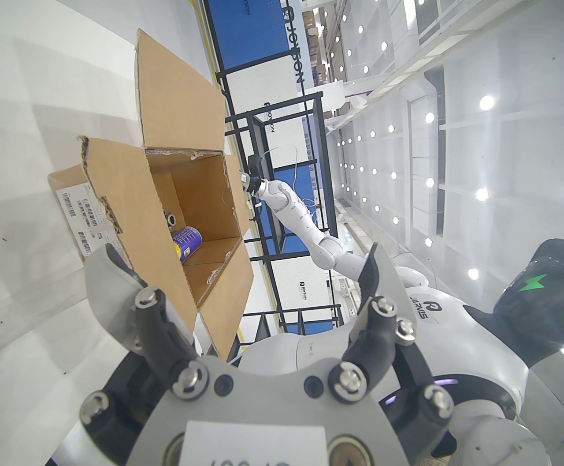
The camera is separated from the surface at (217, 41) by 9.0 feet.
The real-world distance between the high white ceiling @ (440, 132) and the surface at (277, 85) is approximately 11.9 feet.
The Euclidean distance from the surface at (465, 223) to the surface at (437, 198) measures 2.4 feet.
